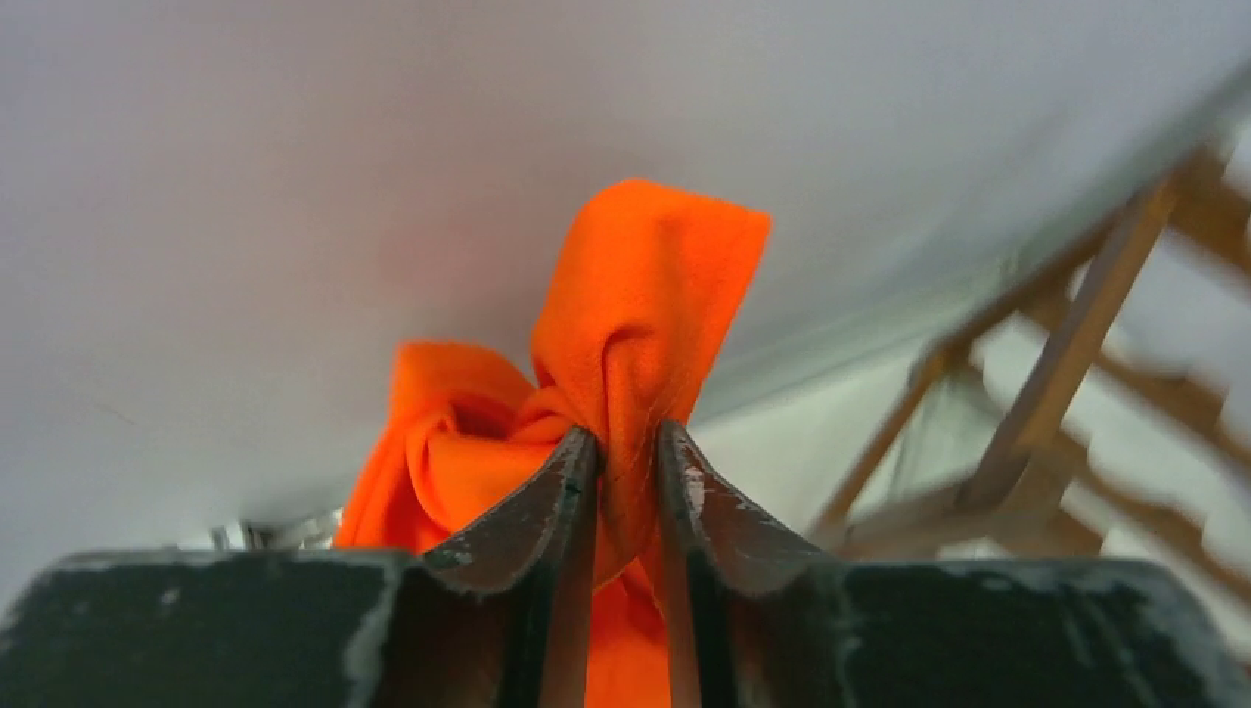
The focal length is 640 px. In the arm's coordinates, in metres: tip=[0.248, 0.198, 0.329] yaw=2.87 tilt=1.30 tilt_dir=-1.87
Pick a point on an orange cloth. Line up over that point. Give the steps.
Orange cloth: pixel (645, 368)
Spot straight below the gripper: (627, 435)
Gap right in the picture ≈ 0.003 m
Gap up in the picture ≈ 0.011 m
Picture right, in the arm's axes = (cos(yaw), sin(yaw)) = (cos(2.87), sin(2.87)) = (-0.963, 0.268)
Picture up, in the arm's axes = (-sin(yaw), cos(yaw)) = (-0.268, -0.963)
Move = gap right × picture right + gap up × picture up = 0.003 × (-0.963, 0.268) + 0.011 × (-0.268, -0.963) = (-0.006, -0.010) m
New position = tip + move = (0.248, 0.198) + (-0.006, -0.010) = (0.242, 0.188) m
Length of the move = √((-0.006)² + (-0.010)²) = 0.012 m
Lined up before the move (within 0.02 m)? 0.012 < 0.02, so yes
